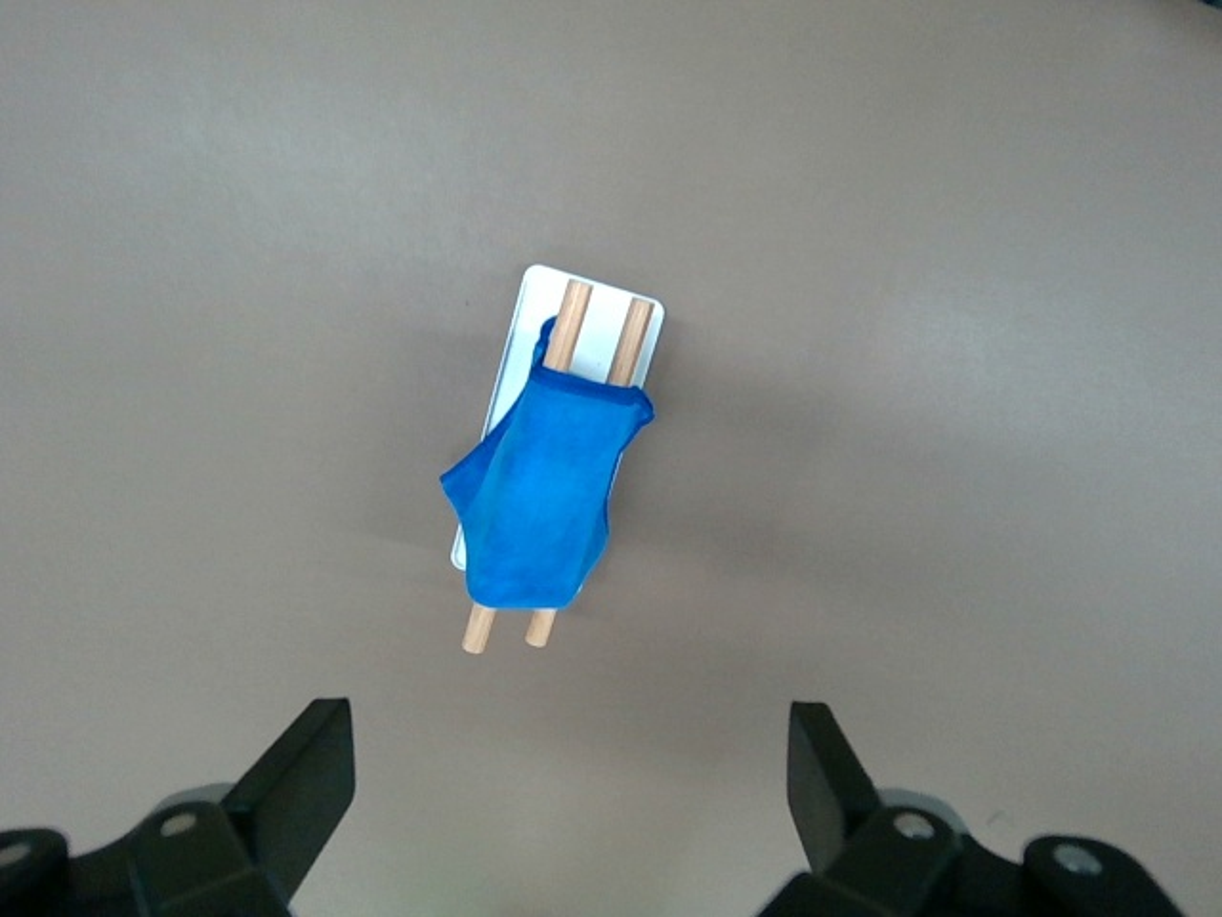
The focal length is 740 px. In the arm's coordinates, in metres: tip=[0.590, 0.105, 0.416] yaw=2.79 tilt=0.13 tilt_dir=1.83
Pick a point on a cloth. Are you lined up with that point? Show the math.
Cloth: pixel (527, 495)
Going straight down, the gripper lands at: (562, 476)
Gap right in the picture ≈ -0.021 m
Gap up in the picture ≈ -0.010 m
Picture right, in the arm's axes = (cos(yaw), sin(yaw)) = (cos(2.79), sin(2.79)) = (-0.939, 0.344)
Picture up, in the arm's axes = (-sin(yaw), cos(yaw)) = (-0.344, -0.939)
Move = gap right · picture right + gap up · picture up = -0.021 · (-0.939, 0.344) + (-0.010) · (-0.344, -0.939) = (0.023, 0.002) m
Goal = tip + move = (0.590, 0.105) + (0.023, 0.002) = (0.613, 0.107) m
Length of the move = √(0.023² + 0.002²) = 0.023 m
Lined up (within 0.02 m)? 0.023 ≥ 0.02, so no
